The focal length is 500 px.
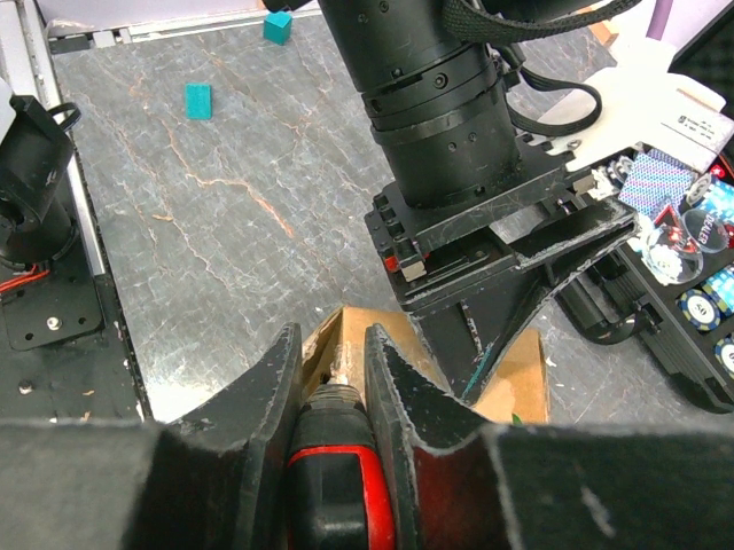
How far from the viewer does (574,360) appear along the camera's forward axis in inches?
19.30

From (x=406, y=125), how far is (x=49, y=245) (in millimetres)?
334

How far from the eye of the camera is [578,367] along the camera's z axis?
488 millimetres

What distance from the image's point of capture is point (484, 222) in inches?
8.29

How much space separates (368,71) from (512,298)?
4.53 inches

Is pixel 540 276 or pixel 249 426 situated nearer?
pixel 249 426

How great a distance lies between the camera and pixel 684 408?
494 mm

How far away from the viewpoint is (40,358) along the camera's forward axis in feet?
1.25

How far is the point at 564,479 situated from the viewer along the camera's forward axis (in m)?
0.03

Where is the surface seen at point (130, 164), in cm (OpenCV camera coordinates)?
(-23.4, -10.9, 47.7)

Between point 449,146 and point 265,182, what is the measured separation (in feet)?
1.08

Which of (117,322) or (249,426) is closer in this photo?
(249,426)

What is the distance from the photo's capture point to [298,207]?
49.7 cm

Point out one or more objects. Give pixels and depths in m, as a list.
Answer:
- teal block [198,100]: 0.510 m

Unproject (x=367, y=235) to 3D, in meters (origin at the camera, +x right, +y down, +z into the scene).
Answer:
(0.000, -0.040, 0.500)

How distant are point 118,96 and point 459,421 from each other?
0.55 m

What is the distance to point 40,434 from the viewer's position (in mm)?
33

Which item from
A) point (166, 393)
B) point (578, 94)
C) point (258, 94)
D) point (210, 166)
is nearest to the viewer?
point (578, 94)
